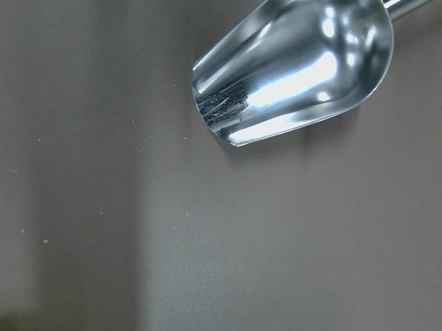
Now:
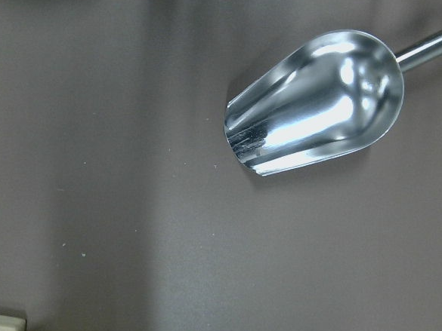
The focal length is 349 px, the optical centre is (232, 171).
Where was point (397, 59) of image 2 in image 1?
[385, 5]
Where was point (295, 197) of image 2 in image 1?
[277, 169]
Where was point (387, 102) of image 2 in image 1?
[376, 57]
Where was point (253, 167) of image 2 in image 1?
[227, 137]
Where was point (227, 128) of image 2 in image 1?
[197, 92]
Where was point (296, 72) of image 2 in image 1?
[272, 23]
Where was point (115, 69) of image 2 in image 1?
[66, 31]
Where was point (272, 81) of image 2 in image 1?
[245, 34]
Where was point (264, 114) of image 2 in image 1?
[239, 74]
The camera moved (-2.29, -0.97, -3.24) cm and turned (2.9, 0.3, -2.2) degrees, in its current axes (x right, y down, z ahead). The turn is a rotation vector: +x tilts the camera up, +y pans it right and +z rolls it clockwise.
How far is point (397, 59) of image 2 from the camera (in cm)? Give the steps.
In image 1: (385, 5)
Lens distortion: small
Corrected for the turn = (385, 5) rotated by (-2.9, -0.3, 2.2) degrees = (385, 32)
Parallax in y = 32 - 59 = -27 px
Pixels from centre = 32 - 171 = -139 px
Depth = (focal length * move down - pixels from centre * move ahead) / parallax = (349 * (-0.97) - (-139) * (-3.24)) / (-27) = (-338.53 - 450.36) / (-27) = -788.89 / (-27) = 29.2 cm
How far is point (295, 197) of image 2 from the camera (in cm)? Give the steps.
In image 1: (277, 169)
Lens distortion: small
Corrected for the turn = (277, 169) rotated by (-2.9, -0.3, 2.2) degrees = (275, 188)
Parallax in x = 275 - 295 = -20 px
Pixels from centre = 275 - 232 = 43 px
Depth = (focal length * move right - pixels from centre * move ahead) / parallax = (349 * (-2.29) - 43 * (-3.24)) / (-20) = (-799.21 - (-139.32)) / (-20) = -659.89 / (-20) = 33.0 cm
